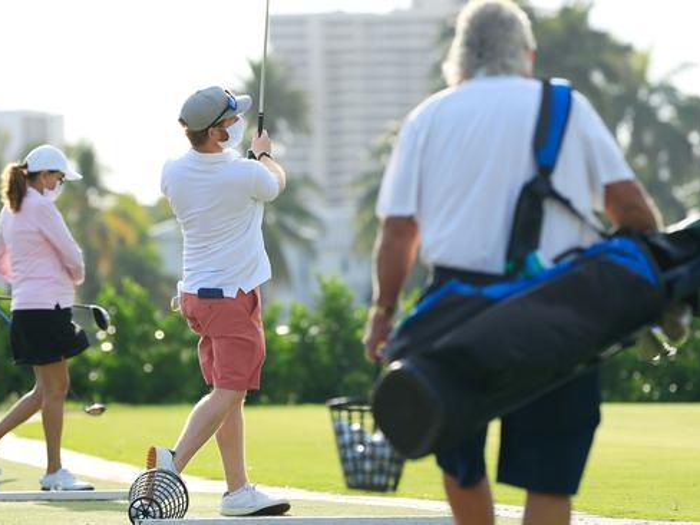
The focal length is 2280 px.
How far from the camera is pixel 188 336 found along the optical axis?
26549 mm

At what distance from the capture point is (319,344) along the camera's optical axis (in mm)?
27138

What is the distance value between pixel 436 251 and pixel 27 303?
225 inches

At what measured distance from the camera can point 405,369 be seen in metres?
6.23

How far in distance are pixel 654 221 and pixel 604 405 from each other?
18.7 metres

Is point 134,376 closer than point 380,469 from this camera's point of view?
No

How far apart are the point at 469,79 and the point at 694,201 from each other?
239 feet

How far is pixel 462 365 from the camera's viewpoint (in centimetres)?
618

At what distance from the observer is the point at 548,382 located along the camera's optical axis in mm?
6249

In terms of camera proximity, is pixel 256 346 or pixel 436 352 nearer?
pixel 436 352

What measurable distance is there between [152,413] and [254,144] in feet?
43.7

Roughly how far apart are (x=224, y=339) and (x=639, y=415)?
12.0 meters

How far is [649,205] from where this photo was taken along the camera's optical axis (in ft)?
21.5

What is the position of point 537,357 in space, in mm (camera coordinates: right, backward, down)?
(504, -6139, 257)

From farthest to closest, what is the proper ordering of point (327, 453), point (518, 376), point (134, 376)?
point (134, 376) → point (327, 453) → point (518, 376)

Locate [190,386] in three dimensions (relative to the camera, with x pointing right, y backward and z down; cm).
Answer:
(-185, -2635, 144)

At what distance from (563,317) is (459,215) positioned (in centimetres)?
51

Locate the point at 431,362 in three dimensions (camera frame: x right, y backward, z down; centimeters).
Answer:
(22, -622, 27)

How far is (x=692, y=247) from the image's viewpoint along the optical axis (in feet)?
21.3

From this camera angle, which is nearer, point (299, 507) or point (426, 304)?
point (426, 304)

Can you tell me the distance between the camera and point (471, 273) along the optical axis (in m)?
6.52

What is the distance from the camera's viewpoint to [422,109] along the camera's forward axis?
21.7ft

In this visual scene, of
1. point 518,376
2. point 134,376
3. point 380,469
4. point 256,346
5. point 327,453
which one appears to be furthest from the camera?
point 134,376
